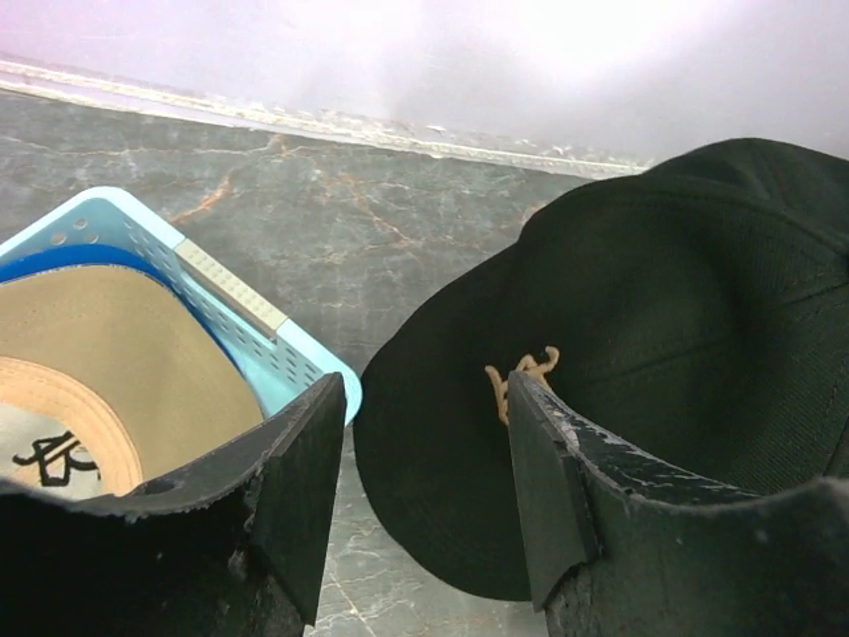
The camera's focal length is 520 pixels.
(1) Fingertips to the basket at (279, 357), what's the distance (cm)?
Solution: That's about 20.0 cm.
(2) From fingertips to the tan hat, what's the distance (cm)?
Solution: 23.3 cm away.
